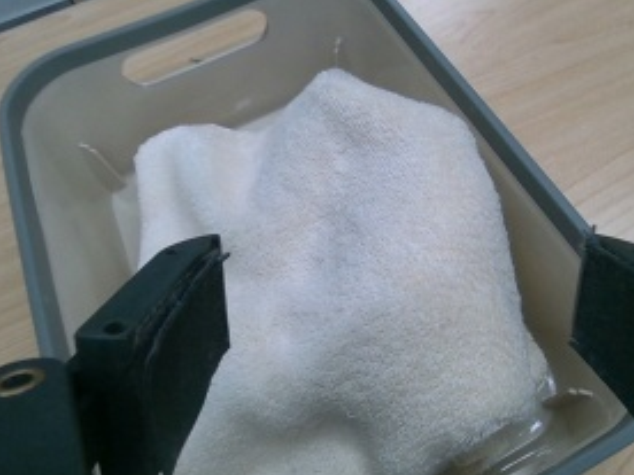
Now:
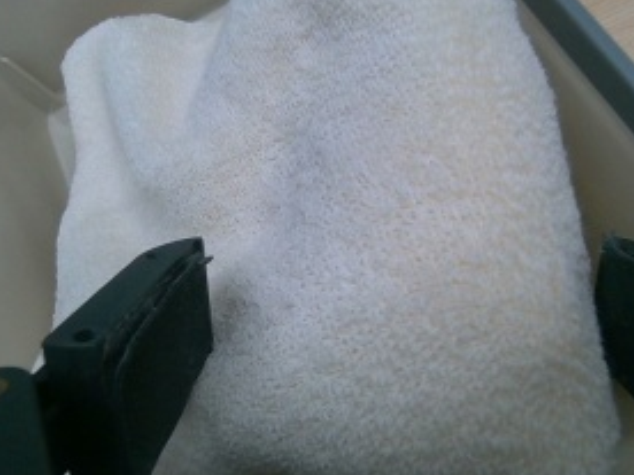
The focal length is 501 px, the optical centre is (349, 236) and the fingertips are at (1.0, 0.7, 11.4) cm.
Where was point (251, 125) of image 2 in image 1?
[302, 206]
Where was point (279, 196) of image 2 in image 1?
[322, 252]
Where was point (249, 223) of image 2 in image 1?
[300, 271]
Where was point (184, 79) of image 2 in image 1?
[240, 173]
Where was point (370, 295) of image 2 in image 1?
[391, 300]
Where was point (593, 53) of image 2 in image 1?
[526, 172]
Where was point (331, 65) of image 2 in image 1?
[360, 171]
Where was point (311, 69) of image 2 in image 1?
[345, 173]
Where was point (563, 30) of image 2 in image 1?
[508, 157]
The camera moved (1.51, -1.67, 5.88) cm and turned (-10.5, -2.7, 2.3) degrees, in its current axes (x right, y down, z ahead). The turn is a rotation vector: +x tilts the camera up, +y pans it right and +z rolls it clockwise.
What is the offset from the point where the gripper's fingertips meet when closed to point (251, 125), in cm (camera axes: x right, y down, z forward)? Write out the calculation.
In image 1: (302, 206)
Lens distortion: small
Without the rotation = (302, 206) rotated by (10.5, 2.7, -2.3) degrees = (322, 114)
Shift in x = 322 - 251 = 71 px
Pixels from centre = 322 - 349 = -27 px
Depth = (focal length * move right - pixels from centre * move ahead) / shift = (501 * 1.51 - (-27) * 5.88) / 71 = (756.51 - (-158.76)) / 71 = 915.27 / 71 = 12.9 cm
Right of the camera = (x - centre x) * depth / focal length = (251 - 349) * 12.9 / 501 = -2.5 cm
Down from the camera = (y - centre y) * depth / focal length = (125 - 236) * 12.9 / 501 = -2.9 cm
Offset = (right, down, depth) - fingertips = (-2.5, -2.9, 12.9) - (1.0, 0.7, 11.4) = (-3.5, -3.6, 1.5) cm
If I closed now, would that point be between the fingertips? no
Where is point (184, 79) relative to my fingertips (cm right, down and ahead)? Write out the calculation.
In image 1: (240, 173)
Lens distortion: small
Without the rotation = (240, 173) rotated by (10.5, 2.7, -2.3) degrees = (256, 82)
Shift in x = 256 - 184 = 72 px
Pixels from centre = 256 - 349 = -93 px
Depth = (focal length * move right - pixels from centre * move ahead) / shift = (501 * 1.51 - (-93) * 5.88) / 72 = (756.51 - (-546.84)) / 72 = 1303.35 / 72 = 18.1 cm
Right of the camera = (x - centre x) * depth / focal length = (184 - 349) * 18.1 / 501 = -6.0 cm
Down from the camera = (y - centre y) * depth / focal length = (79 - 236) * 18.1 / 501 = -5.7 cm
Offset = (right, down, depth) - fingertips = (-6.0, -5.7, 18.1) - (1.0, 0.7, 11.4) = (-7.0, -6.4, 6.7) cm
If I closed now, would that point be between the fingertips? no
